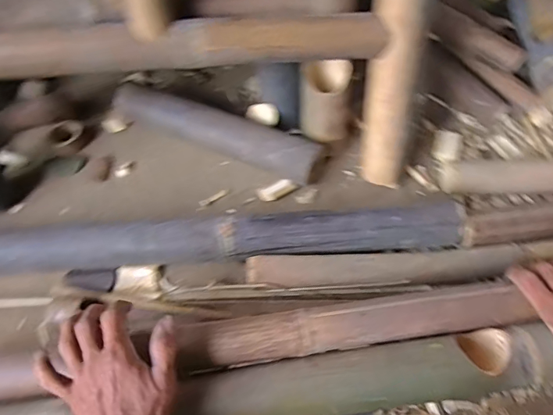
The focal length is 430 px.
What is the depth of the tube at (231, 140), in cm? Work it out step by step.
Endpoints: (118, 90), (317, 167)
Actual span ≈ 36.1 cm
Apparent span = sqrt((317 - 118)^2 + (167 - 90)^2) = 213 px
Distance from the camera = focal length * actual span / apparent span = 430 * 36.1 / 213 = 72.9 cm
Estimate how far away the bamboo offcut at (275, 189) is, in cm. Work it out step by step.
Endpoints: (259, 198), (295, 183)
Actual span ≈ 6.5 cm
Apparent span = sqrt((295 - 259)^2 + (198 - 183)^2) = 39 px
Distance from the camera = focal length * actual span / apparent span = 430 * 6.5 / 39 = 71.7 cm
